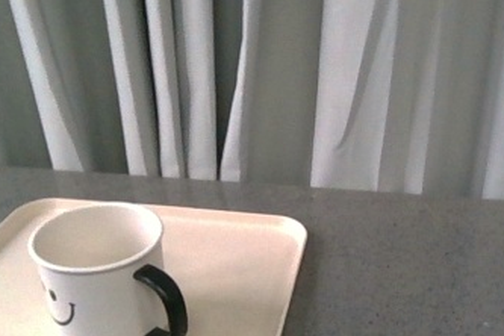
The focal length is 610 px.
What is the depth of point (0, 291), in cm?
52.6
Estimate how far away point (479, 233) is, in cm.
60.9
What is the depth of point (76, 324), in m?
0.432
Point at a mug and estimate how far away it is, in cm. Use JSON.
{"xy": [96, 255], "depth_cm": 48.4}
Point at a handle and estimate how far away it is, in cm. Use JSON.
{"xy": [150, 274], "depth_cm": 41.7}
